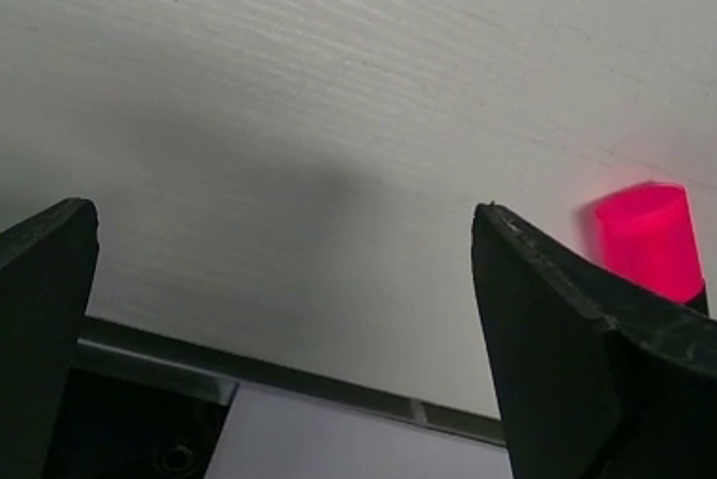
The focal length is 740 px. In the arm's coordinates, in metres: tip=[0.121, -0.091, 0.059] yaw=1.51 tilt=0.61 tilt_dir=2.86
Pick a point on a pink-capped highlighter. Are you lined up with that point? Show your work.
Pink-capped highlighter: at (646, 241)
Spot straight below the gripper: (258, 142)
Gap right in the image ≈ 0.106 m
Gap up in the image ≈ -0.028 m
Image right, in the arm's axes = (cos(yaw), sin(yaw)) = (cos(1.51), sin(1.51)) = (0.061, 0.998)
Image up, in the arm's axes = (-sin(yaw), cos(yaw)) = (-0.998, 0.061)
Move = gap right × image right + gap up × image up = 0.106 × (0.061, 0.998) + (-0.028) × (-0.998, 0.061) = (0.034, 0.104) m
New position = tip + move = (0.121, -0.091) + (0.034, 0.104) = (0.155, 0.013) m
Length of the move = √(0.034² + 0.104²) = 0.109 m
Lined up (within 0.02 m)? 0.109 ≥ 0.02, so no
